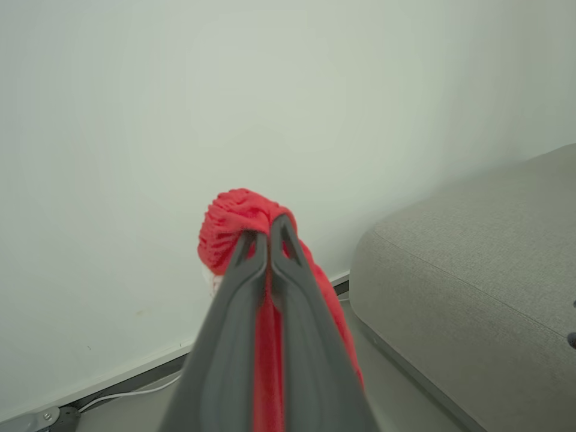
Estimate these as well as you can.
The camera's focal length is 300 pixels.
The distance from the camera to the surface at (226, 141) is 0.548 m.
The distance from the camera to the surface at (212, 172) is 0.555 m.
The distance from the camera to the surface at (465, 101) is 0.866 m.
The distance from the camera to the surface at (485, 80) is 0.875 m.
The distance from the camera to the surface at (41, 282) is 0.453 m.
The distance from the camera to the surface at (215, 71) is 0.489 m.
